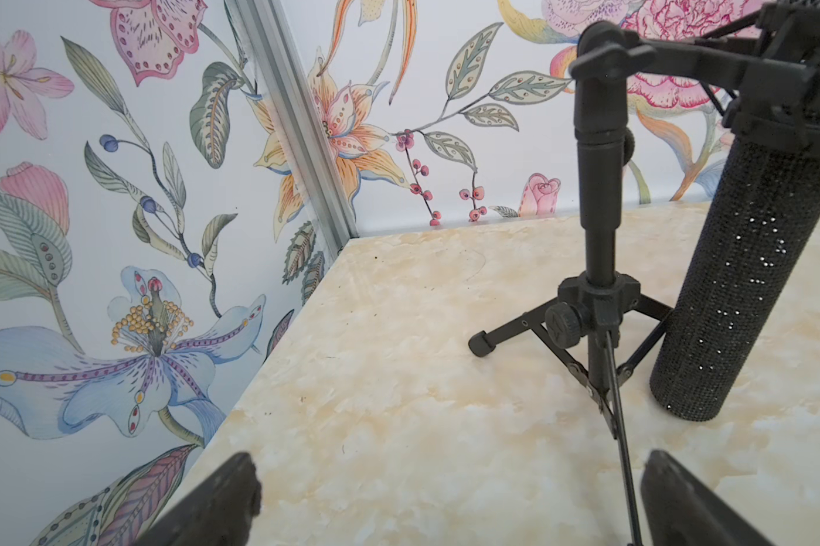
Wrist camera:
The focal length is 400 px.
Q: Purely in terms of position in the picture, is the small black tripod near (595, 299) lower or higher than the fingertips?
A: higher
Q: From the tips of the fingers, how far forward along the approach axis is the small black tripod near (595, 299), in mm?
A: 103 mm
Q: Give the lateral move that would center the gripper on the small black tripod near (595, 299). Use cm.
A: right: 7 cm
